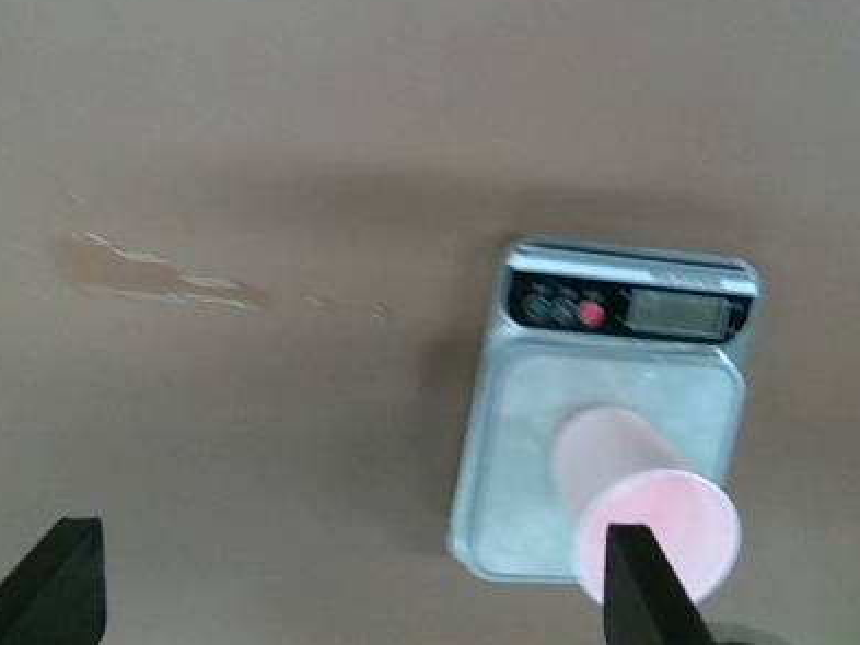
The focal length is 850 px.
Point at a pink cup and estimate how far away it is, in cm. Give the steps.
Location: (620, 475)
Edge pixels: (572, 520), (720, 488)
Size in pixels = sqrt((720 - 572)^2 + (520 - 488)^2) = 151 px
Physical size ≈ 6.9 cm
Depth = focal length * physical size / size in pixels = 850 * 6.9 / 151 = 38.8 cm
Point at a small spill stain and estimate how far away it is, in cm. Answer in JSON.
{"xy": [86, 261], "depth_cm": 44.0}
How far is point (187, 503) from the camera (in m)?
0.49
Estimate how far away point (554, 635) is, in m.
0.55
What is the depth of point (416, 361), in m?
0.48
